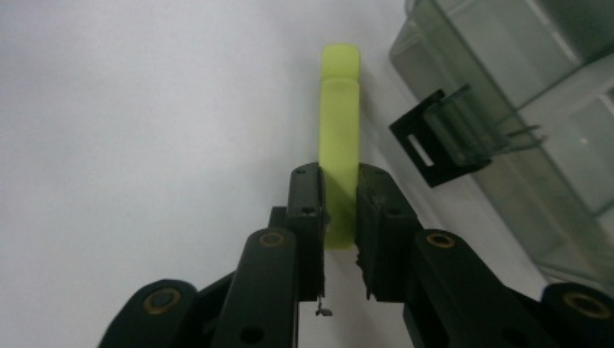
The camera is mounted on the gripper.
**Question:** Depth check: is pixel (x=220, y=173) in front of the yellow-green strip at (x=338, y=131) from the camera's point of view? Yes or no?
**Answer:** no

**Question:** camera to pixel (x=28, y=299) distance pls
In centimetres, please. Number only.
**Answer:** 11.5

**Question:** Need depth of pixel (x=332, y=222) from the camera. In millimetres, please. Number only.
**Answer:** 85

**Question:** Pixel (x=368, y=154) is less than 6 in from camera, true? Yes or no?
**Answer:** yes

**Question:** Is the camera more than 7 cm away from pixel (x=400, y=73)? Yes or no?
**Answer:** yes

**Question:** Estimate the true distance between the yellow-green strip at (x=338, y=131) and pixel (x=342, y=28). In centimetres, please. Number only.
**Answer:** 5.9

